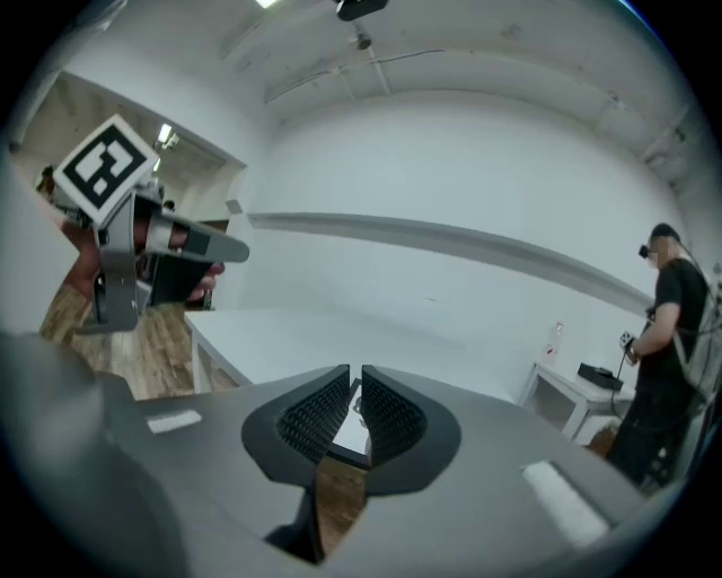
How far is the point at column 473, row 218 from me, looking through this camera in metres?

0.92 m

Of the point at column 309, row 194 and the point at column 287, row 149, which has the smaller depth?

the point at column 309, row 194

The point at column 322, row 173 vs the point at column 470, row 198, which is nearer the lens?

the point at column 470, row 198

